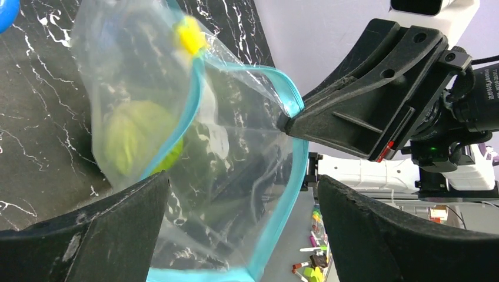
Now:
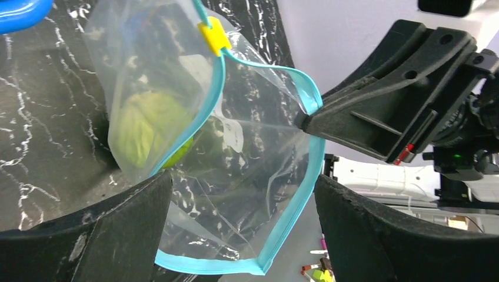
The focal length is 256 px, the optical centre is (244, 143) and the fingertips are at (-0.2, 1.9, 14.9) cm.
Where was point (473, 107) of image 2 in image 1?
[447, 102]
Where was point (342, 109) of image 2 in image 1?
[323, 110]
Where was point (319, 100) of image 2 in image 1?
[300, 101]
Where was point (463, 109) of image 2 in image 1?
[437, 104]
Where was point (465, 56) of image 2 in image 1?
[438, 54]
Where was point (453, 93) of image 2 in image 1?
[429, 89]
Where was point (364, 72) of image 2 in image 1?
[343, 72]
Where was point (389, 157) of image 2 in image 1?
[371, 155]
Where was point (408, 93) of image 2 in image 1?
[386, 92]
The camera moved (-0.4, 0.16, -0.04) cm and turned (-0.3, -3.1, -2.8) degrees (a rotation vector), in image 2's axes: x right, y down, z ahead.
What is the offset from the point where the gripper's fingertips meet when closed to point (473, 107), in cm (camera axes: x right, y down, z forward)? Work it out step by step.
Match in image 1: (447, 102)
Lens distortion: small
Corrected for the turn = (447, 102) rotated by (0.3, 3.1, 2.8) degrees = (473, 109)
Disparity in y = 109 - 107 = 2 px, too small to triangulate
Depth by eye ~ 22.4 cm
Right of the camera ~ 20.4 cm
Down from the camera ~ -3.2 cm
Offset = (right, down, depth) - fingertips = (20.4, -3.2, 22.4) - (-0.2, 1.9, 14.9) = (20.6, -5.1, 7.5) cm
Would the fingertips close on that exact spot? no
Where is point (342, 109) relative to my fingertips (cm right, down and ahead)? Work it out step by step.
Match in image 1: (323, 110)
Lens distortion: small
Corrected for the turn = (323, 110) rotated by (0.3, 3.1, 2.8) degrees = (340, 112)
Disparity in y = 112 - 109 = 3 px, too small to triangulate
Depth by eye ~ 17.1 cm
Right of the camera = (x - centre x) * depth / focal length = (342 - 244) * 17.1 / 256 = 6.5 cm
Down from the camera = (y - centre y) * depth / focal length = (109 - 143) * 17.1 / 256 = -2.3 cm
Offset = (right, down, depth) - fingertips = (6.5, -2.3, 17.1) - (-0.2, 1.9, 14.9) = (6.7, -4.2, 2.2) cm
Would the fingertips close on that exact spot? no
